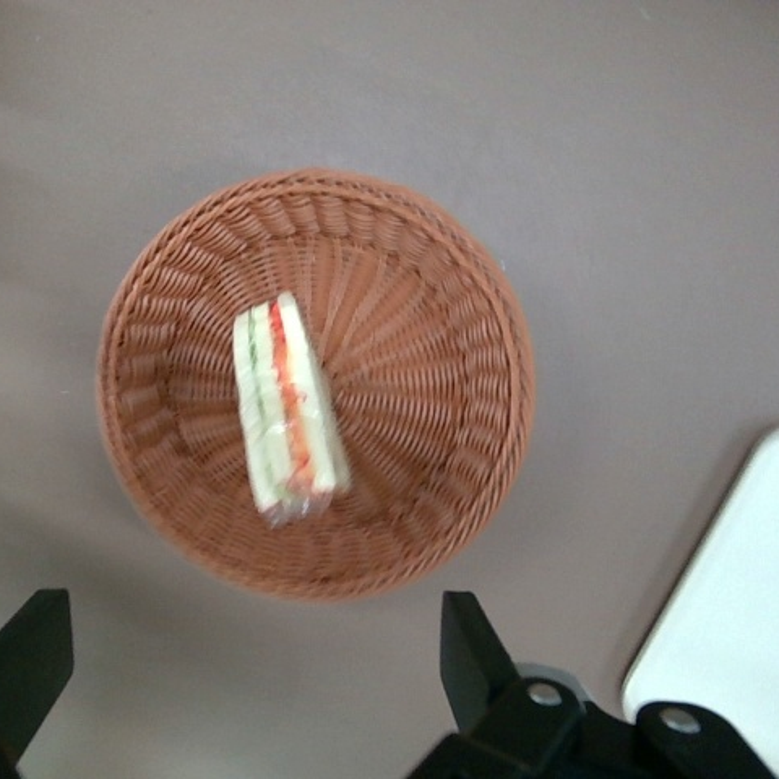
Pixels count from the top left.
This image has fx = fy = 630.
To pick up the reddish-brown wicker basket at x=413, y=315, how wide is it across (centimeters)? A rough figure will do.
29 centimeters.
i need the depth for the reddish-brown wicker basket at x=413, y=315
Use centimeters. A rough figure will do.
44 centimeters.
